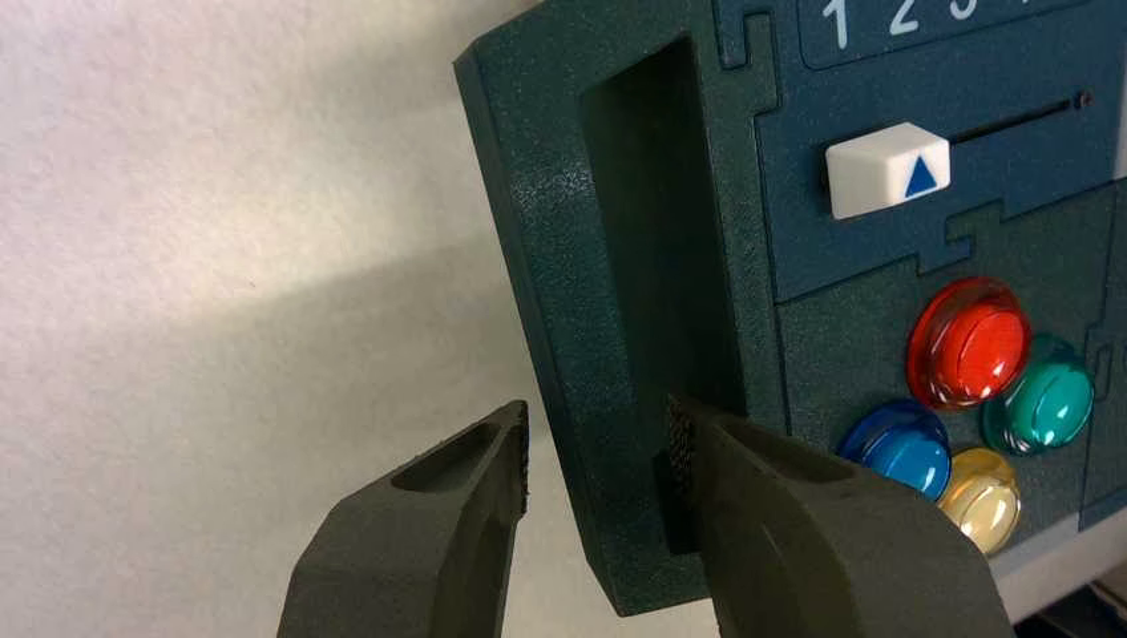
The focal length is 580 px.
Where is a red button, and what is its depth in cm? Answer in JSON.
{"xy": [981, 348], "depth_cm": 12.6}
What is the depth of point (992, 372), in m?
0.128
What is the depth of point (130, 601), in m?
0.173
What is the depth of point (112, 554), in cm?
16.8
